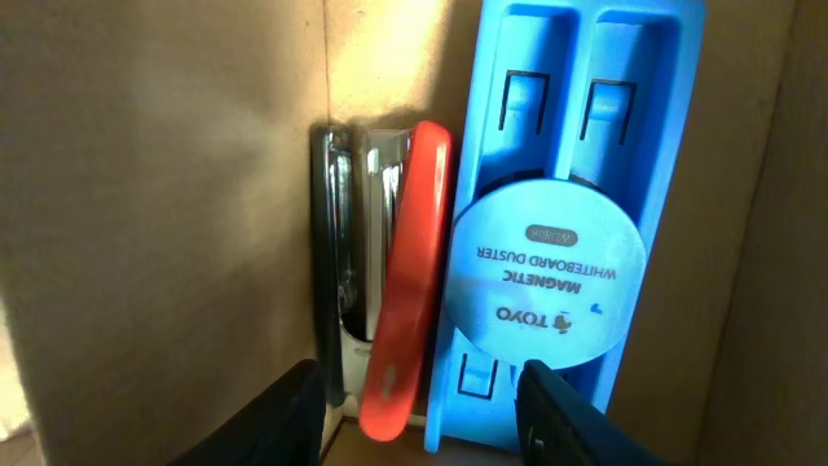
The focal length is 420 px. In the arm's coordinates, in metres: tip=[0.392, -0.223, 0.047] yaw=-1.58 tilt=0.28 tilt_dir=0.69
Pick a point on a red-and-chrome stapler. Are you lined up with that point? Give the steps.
Red-and-chrome stapler: at (392, 291)
Spot straight below the gripper: (432, 324)
Error right in the image ≈ -0.012 m
Error up in the image ≈ 0.009 m
Image right, in the arm's axes = (cos(yaw), sin(yaw)) = (cos(-1.58), sin(-1.58)) = (-0.009, -1.000)
Image up, in the arm's axes = (-sin(yaw), cos(yaw)) = (1.000, -0.009)
Move = error right × image right + error up × image up = -0.012 × (-0.009, -1.000) + 0.009 × (1.000, -0.009) = (0.009, 0.012) m
Target = tip + move = (0.392, -0.223) + (0.009, 0.012) = (0.401, -0.211) m
Distance to move = √(0.009² + 0.012²) = 0.015 m
Lined up (within 0.02 m)? 0.015 < 0.02, so yes
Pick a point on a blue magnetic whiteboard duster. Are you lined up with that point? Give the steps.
Blue magnetic whiteboard duster: at (566, 194)
Spot straight below the gripper: (432, 324)
Error right in the image ≈ 0.033 m
Error up in the image ≈ 0.040 m
Image right, in the arm's axes = (cos(yaw), sin(yaw)) = (cos(-1.58), sin(-1.58)) = (-0.009, -1.000)
Image up, in the arm's axes = (-sin(yaw), cos(yaw)) = (1.000, -0.009)
Move = error right × image right + error up × image up = 0.033 × (-0.009, -1.000) + 0.040 × (1.000, -0.009) = (0.040, -0.033) m
Target = tip + move = (0.392, -0.223) + (0.040, -0.033) = (0.432, -0.256) m
Distance to move = √(0.040² + (-0.033)²) = 0.052 m
Lined up (within 0.02 m)? 0.052 ≥ 0.02, so no
